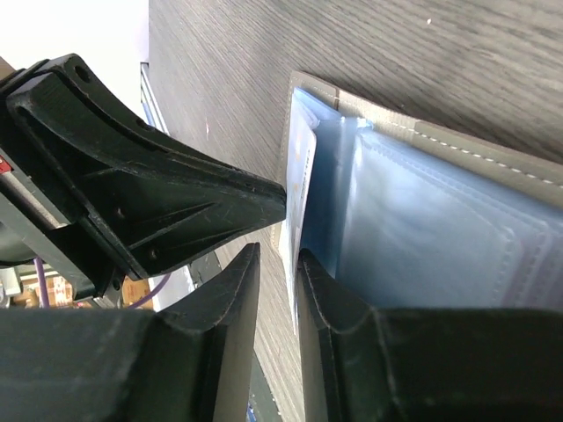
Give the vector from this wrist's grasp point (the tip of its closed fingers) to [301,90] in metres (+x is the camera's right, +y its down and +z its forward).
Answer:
(0.012, -0.075, 0.013)

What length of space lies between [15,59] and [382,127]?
65.2 cm

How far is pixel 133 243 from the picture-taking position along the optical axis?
0.161 m

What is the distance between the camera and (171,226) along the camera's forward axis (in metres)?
0.165

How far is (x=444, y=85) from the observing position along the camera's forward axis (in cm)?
10.1

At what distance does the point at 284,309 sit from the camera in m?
0.217

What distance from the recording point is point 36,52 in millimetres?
544

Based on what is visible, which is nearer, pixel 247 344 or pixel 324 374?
pixel 324 374

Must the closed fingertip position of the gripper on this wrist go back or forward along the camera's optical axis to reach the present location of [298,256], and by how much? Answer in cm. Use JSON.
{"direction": "back", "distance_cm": 2.1}

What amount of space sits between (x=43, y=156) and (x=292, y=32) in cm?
12.5

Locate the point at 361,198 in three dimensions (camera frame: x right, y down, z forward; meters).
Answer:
(0.029, -0.005, 0.128)

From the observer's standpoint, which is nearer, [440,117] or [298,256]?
[440,117]

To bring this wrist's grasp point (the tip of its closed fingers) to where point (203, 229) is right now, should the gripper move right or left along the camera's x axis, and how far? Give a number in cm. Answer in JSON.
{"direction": "left", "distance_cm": 3.8}

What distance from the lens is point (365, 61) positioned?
0.423ft

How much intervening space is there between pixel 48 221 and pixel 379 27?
0.145 meters

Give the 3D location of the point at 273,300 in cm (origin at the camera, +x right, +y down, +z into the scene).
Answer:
(-0.6, 6.0, 23.0)

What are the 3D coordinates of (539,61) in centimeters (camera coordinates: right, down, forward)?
(6.0, -3.5, 8.0)

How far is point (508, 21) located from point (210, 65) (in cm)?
24.5

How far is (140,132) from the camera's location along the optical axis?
0.513 ft

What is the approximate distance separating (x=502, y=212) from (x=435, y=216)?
1.9 centimetres

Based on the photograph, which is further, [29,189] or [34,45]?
[34,45]

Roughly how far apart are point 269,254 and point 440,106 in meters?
0.147

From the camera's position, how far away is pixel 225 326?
0.064 m

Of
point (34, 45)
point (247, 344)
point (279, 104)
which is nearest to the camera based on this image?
point (247, 344)

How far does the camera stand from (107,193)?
0.152 metres

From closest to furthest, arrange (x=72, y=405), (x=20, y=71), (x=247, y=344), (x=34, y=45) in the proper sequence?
(x=72, y=405)
(x=247, y=344)
(x=20, y=71)
(x=34, y=45)

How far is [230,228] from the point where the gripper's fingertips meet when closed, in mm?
40
